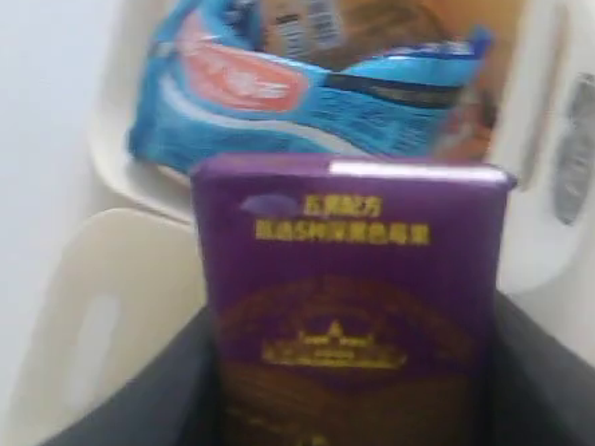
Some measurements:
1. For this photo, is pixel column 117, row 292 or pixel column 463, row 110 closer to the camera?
pixel column 463, row 110
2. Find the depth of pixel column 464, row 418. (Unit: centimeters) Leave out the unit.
10.1
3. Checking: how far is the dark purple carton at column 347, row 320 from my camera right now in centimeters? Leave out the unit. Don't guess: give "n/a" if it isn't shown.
9.6
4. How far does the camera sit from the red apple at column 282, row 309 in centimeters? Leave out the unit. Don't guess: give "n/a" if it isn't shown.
n/a
